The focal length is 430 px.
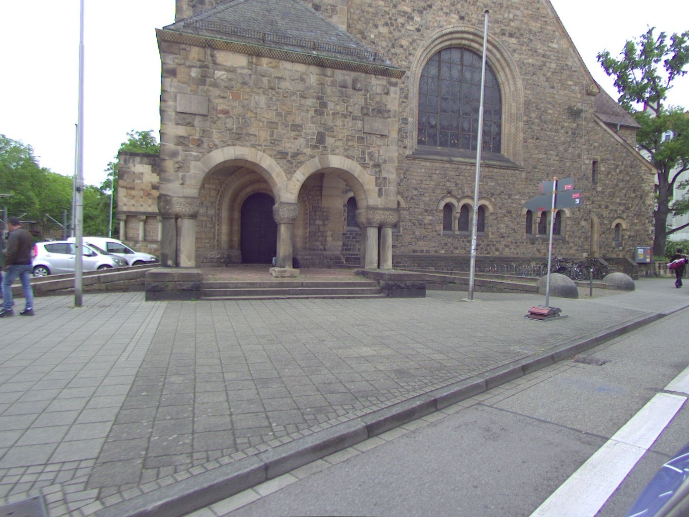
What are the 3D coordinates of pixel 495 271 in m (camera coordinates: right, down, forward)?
(8.09, 0.67, 23.15)

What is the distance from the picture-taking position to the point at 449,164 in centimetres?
2222

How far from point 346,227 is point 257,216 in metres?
4.41

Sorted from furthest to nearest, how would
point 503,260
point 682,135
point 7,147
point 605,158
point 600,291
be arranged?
1. point 7,147
2. point 682,135
3. point 605,158
4. point 503,260
5. point 600,291

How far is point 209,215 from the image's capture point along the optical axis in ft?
54.9

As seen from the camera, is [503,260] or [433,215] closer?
[433,215]

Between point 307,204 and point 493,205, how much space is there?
10849 millimetres

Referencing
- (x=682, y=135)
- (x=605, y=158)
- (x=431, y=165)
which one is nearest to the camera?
(x=431, y=165)

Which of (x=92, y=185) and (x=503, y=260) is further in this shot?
(x=92, y=185)

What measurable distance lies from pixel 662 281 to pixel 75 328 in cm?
2725

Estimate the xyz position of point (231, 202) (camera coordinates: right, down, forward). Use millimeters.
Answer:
(-4651, -2219, 17418)

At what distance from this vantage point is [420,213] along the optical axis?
2173 cm

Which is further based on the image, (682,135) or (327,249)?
(682,135)

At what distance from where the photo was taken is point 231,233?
17.4 m

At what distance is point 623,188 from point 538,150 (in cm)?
790

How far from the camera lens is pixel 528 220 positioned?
24.5 m

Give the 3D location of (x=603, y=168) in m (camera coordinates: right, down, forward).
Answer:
(16.06, -5.40, 26.95)

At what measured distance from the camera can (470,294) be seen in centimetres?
1204

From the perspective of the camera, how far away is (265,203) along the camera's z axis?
60.6 ft

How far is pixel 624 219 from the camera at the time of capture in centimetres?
2763

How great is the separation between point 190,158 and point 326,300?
5.25m

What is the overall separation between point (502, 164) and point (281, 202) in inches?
617

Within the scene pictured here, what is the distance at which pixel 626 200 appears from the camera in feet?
90.6
